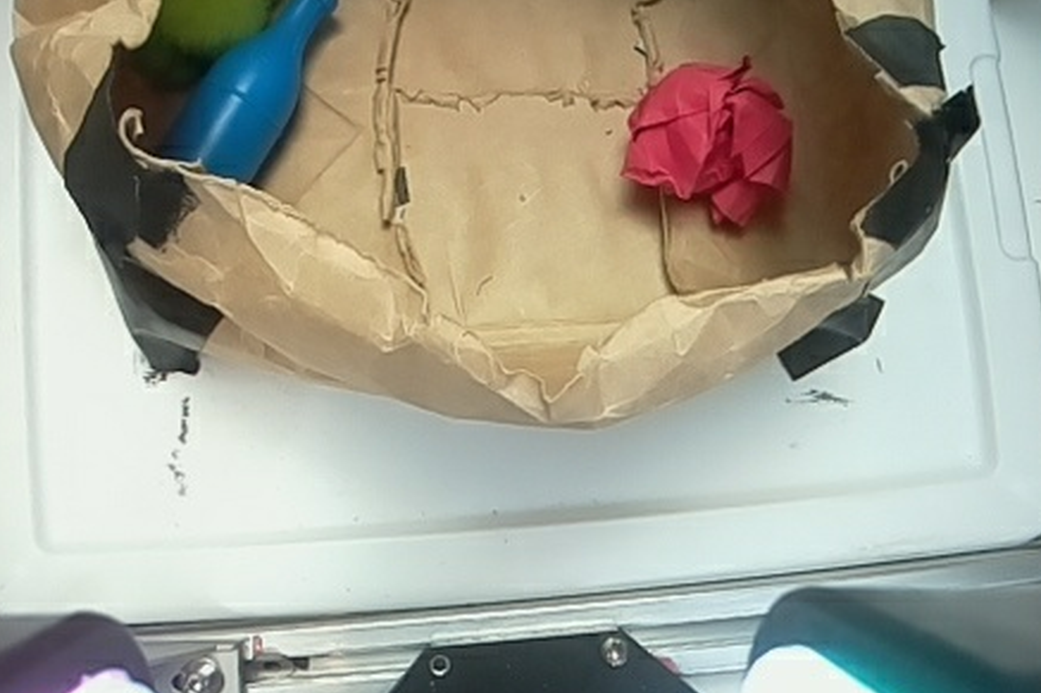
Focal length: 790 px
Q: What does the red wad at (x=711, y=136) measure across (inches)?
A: About 2 in.
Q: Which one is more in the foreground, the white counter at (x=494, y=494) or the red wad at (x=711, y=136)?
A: The red wad sits closer.
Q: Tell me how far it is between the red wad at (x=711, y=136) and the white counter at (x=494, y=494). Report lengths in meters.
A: I'd say 0.14 m.
